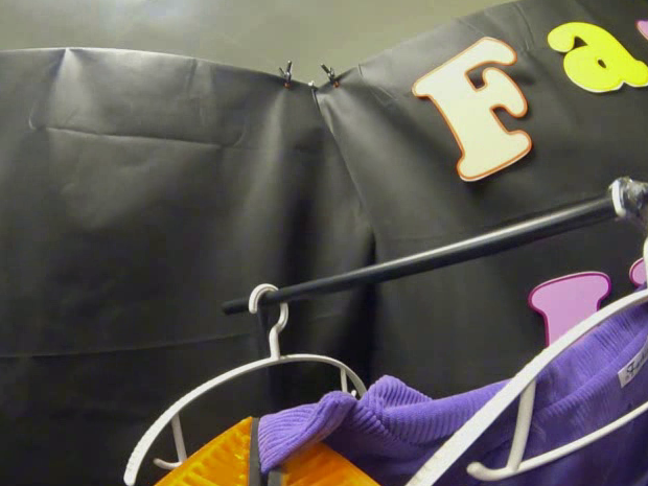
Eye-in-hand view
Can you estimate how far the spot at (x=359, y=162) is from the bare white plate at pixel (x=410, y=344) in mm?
No bare white plate in view, so I can't say.
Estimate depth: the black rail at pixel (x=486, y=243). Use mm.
Maybe 220 mm.
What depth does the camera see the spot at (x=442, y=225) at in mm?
That's 609 mm.
